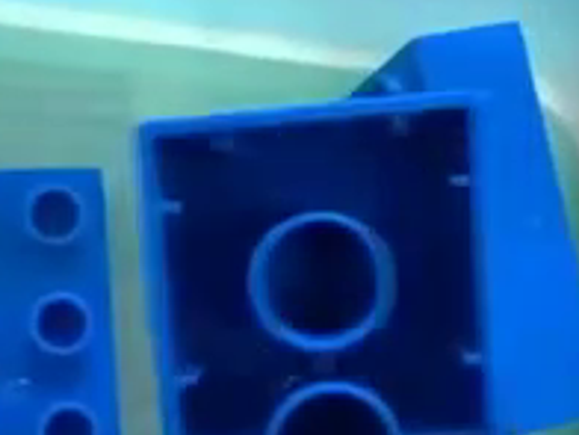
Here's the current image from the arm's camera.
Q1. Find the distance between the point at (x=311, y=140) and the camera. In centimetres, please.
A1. I'd say 8.7 centimetres.

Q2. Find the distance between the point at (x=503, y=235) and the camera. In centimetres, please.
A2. I'd say 15.3 centimetres.

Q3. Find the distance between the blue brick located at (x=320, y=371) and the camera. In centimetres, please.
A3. I'd say 8.4 centimetres.

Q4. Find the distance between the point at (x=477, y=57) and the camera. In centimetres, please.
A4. I'd say 16.1 centimetres.

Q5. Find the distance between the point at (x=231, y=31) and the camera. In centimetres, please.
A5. I'd say 18.5 centimetres.

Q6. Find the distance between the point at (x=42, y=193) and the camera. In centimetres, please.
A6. I'd say 14.7 centimetres.

